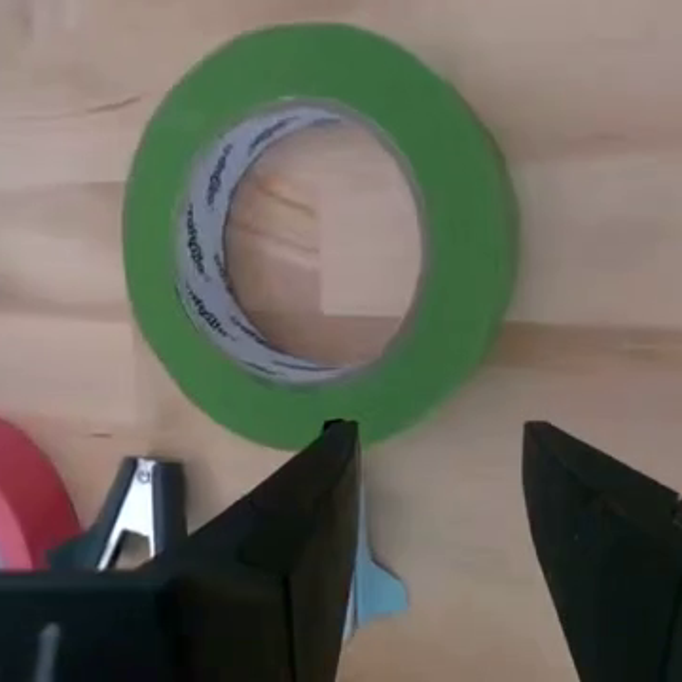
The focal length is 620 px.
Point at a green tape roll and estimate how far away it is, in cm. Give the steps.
Position in the image: (298, 76)
Opposite edges: (192, 71), (439, 401)
Size in pixels = √((439 - 192)² + (401 - 71)²) = 412 px
Physical size ≈ 11.9 cm
Depth = focal length · physical size / size in pixels = 620 · 11.9 / 412 = 17.9 cm
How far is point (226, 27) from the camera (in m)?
0.201
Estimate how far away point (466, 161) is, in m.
0.156
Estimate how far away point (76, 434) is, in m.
0.250
